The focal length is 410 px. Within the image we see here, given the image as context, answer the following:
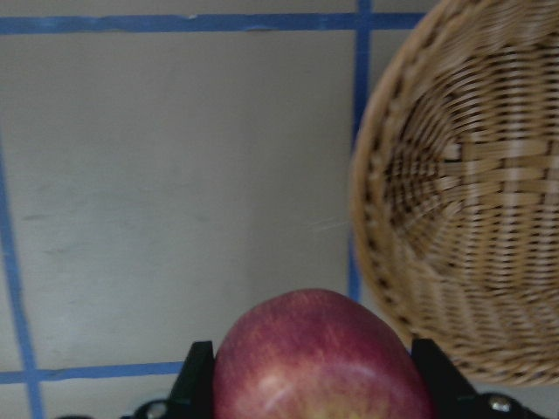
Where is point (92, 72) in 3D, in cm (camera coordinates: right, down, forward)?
(-11.7, -8.5, 25.1)

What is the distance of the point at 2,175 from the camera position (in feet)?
0.86

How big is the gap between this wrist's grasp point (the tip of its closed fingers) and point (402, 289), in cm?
9.7

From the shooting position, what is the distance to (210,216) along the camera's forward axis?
10.94 inches

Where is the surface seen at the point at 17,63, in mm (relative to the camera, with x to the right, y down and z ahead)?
(-161, -89, 247)

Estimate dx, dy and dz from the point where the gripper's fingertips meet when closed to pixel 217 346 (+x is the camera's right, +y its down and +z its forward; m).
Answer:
(-0.059, 0.044, 0.141)

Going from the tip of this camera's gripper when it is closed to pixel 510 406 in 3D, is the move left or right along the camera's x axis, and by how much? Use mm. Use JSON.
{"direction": "right", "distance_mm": 47}

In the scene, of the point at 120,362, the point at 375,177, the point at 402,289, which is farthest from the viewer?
the point at 120,362

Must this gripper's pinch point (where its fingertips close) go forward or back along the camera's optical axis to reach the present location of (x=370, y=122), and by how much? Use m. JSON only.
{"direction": "forward", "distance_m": 0.042}

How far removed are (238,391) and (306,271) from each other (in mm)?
165

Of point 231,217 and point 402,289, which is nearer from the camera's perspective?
point 402,289

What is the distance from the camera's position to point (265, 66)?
258mm

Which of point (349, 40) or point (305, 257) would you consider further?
point (305, 257)

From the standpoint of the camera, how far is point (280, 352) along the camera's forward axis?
0.14m

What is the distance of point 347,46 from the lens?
259 millimetres

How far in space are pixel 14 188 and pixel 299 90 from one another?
0.20m

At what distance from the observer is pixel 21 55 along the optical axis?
246 millimetres

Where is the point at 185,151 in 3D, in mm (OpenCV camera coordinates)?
(-63, -38, 267)

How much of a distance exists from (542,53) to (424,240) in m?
0.14

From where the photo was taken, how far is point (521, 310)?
0.28 m

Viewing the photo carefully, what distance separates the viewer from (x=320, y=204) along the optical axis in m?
0.28

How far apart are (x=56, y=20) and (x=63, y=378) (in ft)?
0.81

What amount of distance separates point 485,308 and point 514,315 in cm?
2.0

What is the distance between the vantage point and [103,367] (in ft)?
0.98

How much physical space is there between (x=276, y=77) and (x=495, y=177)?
0.521 ft

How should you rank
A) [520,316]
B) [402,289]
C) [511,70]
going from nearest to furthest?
[402,289]
[511,70]
[520,316]

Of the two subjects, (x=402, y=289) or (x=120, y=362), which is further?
(x=120, y=362)
